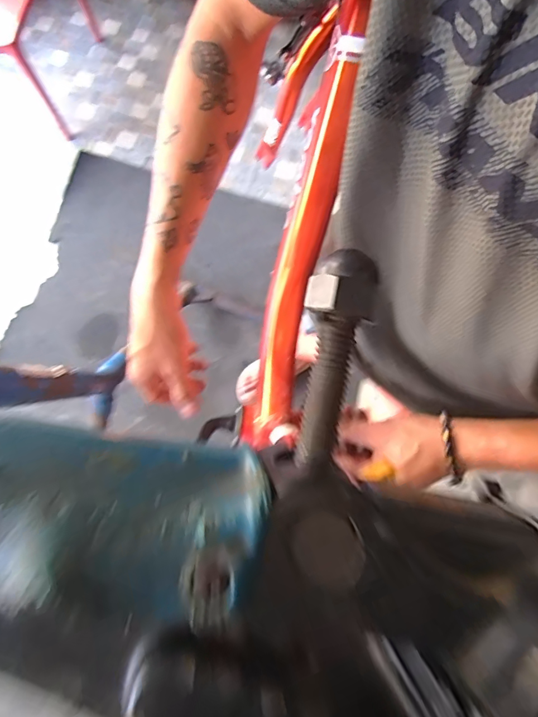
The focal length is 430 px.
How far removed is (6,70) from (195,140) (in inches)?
57.17

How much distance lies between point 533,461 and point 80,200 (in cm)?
148.8

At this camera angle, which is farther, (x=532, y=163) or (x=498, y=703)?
(x=532, y=163)

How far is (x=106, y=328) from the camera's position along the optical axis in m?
1.329

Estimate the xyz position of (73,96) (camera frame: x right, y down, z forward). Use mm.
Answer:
(-745, -996, 1392)

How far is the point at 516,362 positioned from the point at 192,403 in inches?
11.64

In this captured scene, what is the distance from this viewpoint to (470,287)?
29.9 centimetres

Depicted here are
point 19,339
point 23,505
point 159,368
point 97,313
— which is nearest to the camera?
point 23,505

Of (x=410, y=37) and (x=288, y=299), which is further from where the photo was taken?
(x=288, y=299)

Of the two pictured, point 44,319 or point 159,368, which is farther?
point 44,319

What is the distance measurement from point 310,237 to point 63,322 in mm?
1169

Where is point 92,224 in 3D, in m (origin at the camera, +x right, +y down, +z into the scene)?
(-0.641, -0.487, 1.426)

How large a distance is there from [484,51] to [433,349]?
25.5 centimetres

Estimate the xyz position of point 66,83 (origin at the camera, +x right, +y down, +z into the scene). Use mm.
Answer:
(-769, -1037, 1369)

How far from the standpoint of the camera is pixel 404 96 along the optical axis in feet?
0.773

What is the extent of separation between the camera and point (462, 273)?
0.295 meters

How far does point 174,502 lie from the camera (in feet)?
0.347

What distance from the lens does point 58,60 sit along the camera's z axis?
140.8 cm

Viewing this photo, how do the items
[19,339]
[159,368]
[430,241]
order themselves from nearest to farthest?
[430,241], [159,368], [19,339]

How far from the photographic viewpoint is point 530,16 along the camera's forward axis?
167 mm

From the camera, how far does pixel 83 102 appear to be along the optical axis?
1.416 metres

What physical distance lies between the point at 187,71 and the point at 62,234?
1.284 meters

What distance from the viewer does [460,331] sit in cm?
34.6
